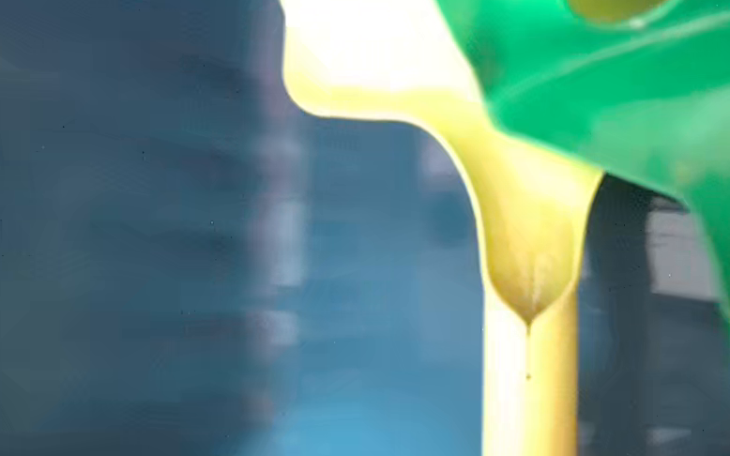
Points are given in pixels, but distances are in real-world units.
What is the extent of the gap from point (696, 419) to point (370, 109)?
0.241 ft

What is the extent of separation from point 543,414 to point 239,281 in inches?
3.43

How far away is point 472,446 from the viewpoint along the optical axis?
123mm

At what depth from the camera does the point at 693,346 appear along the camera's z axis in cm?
9.6

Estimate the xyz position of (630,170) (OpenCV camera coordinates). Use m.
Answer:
(0.038, -0.008, 0.086)

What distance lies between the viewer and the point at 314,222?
0.147m

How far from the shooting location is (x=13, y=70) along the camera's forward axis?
4.71 inches

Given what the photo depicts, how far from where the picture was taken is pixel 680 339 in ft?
0.321

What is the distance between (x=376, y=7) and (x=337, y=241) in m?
0.053

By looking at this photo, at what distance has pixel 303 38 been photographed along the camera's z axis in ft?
0.357

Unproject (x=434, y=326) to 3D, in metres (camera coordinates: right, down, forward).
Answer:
(0.015, 0.019, 0.129)

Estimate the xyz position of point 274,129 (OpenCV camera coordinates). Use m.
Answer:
(-0.018, -0.020, 0.152)

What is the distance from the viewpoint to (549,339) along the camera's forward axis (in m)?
0.084

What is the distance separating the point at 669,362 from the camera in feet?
0.324

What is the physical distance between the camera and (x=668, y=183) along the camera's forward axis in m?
0.084

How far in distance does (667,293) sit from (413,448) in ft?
0.201
